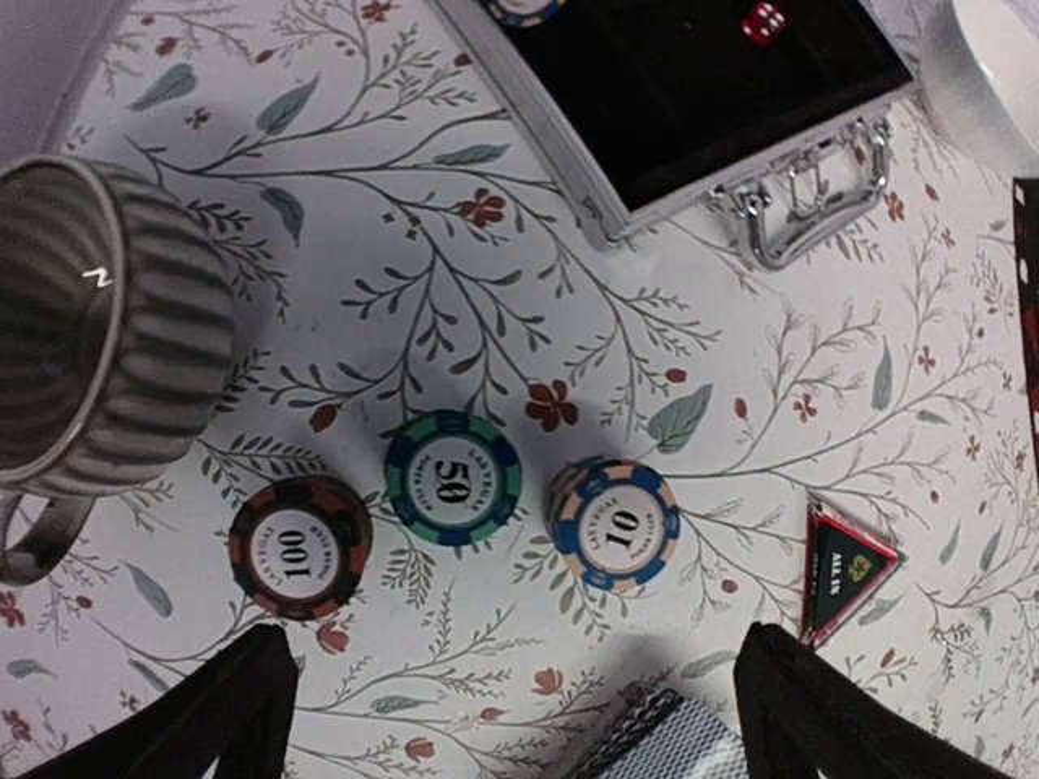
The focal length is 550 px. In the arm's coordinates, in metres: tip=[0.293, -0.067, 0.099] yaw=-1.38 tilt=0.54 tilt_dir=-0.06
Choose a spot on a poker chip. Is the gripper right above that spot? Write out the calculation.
Poker chip: at (452, 469)
Going straight down, the gripper lands at: (476, 550)
Offset right in the image ≈ -0.008 m
Offset up in the image ≈ 0.030 m
Image right, in the arm's axes = (cos(yaw), sin(yaw)) = (cos(-1.38), sin(-1.38)) = (0.190, -0.982)
Image up, in the arm's axes = (-sin(yaw), cos(yaw)) = (0.982, 0.190)
Move = offset right × image right + offset up × image up = -0.008 × (0.190, -0.982) + 0.030 × (0.982, 0.190) = (0.028, 0.014) m
Target = tip + move = (0.293, -0.067) + (0.028, 0.014) = (0.321, -0.053) m
Distance to move = √(0.028² + 0.014²) = 0.031 m
Lined up (within 0.02 m)? 0.031 ≥ 0.02, so no
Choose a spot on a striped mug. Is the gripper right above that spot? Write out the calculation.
Striped mug: at (117, 325)
Going straight down, the gripper lands at: (476, 550)
Offset right in the image ≈ -0.087 m
Offset up in the image ≈ 0.065 m
Image right, in the arm's axes = (cos(yaw), sin(yaw)) = (cos(-1.38), sin(-1.38)) = (0.190, -0.982)
Image up, in the arm's axes = (-sin(yaw), cos(yaw)) = (0.982, 0.190)
Move = offset right × image right + offset up × image up = -0.087 × (0.190, -0.982) + 0.065 × (0.982, 0.190) = (0.047, 0.098) m
Target = tip + move = (0.293, -0.067) + (0.047, 0.098) = (0.340, 0.031) m
Distance to move = √(0.047² + 0.098²) = 0.109 m
Lined up (within 0.02 m)? 0.109 ≥ 0.02, so no
